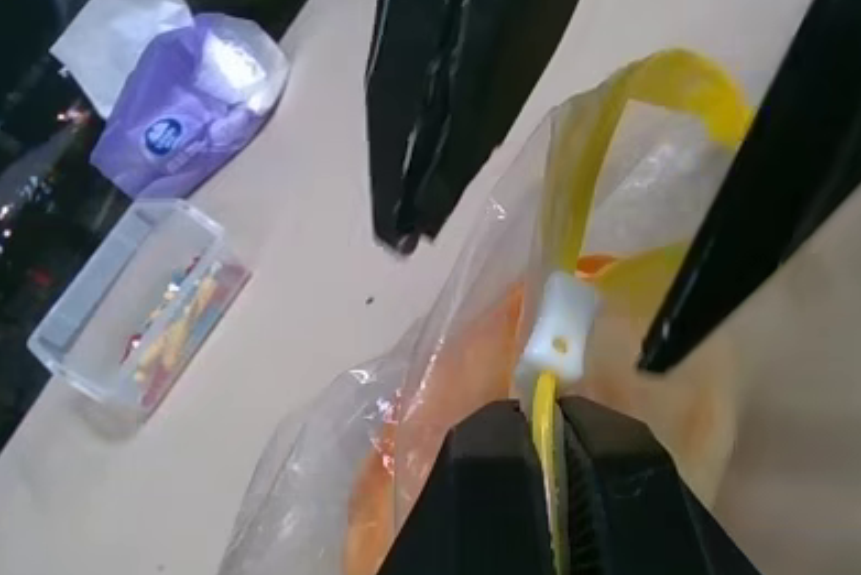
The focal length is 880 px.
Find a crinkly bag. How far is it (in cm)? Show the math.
Location: (205, 82)
Edge pixels: (131, 195), (248, 19)
Size in the image = √((248 − 131)² + (195 − 19)²) = 211 px
True size ≈ 13.9 cm
Distance from the camera = focal length × true size ÷ size in the image = 880 × 13.9 ÷ 211 = 58.0 cm
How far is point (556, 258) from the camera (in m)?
0.11
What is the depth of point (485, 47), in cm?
8.9
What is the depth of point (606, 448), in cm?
8.3
